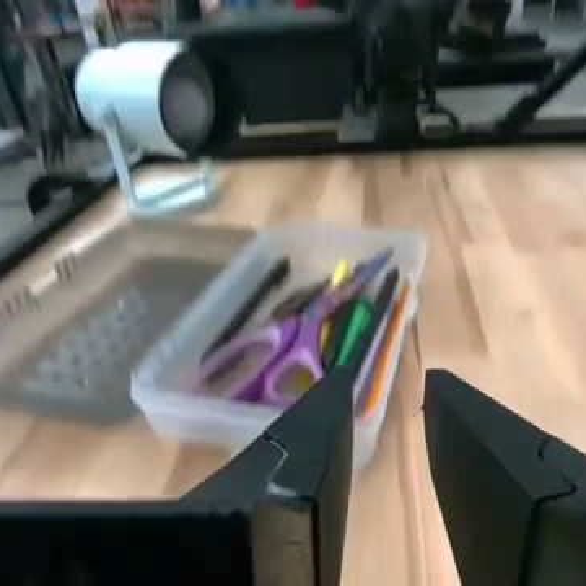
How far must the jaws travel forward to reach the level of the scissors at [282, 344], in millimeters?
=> I'd say 194 millimeters.
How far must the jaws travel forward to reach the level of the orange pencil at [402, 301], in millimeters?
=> I'd say 224 millimeters.
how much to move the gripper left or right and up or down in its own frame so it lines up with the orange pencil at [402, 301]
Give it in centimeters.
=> You'd move 3.0 centimeters to the right and 6.4 centimeters down.
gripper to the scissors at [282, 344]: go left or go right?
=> My answer: left.
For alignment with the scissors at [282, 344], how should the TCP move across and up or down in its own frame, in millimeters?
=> In the gripper frame, pointing the fingers straight at the scissors at [282, 344] calls for a shift of 46 millimeters to the left and 80 millimeters down.
